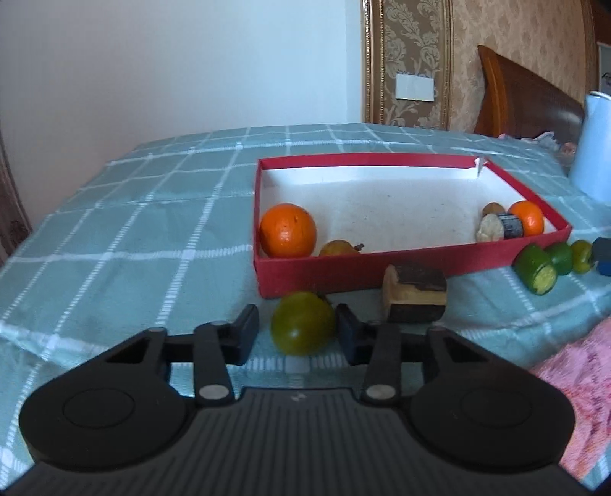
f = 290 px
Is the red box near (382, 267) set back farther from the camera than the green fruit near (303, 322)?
Yes.

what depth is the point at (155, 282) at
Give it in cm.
Maybe 19.8 cm.

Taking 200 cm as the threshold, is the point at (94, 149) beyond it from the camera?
No.

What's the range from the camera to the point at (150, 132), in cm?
The depth is 71.6 cm.

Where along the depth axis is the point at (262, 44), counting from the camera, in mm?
Estimated at 685 mm.

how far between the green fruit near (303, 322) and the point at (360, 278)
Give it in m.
approx 0.062 m

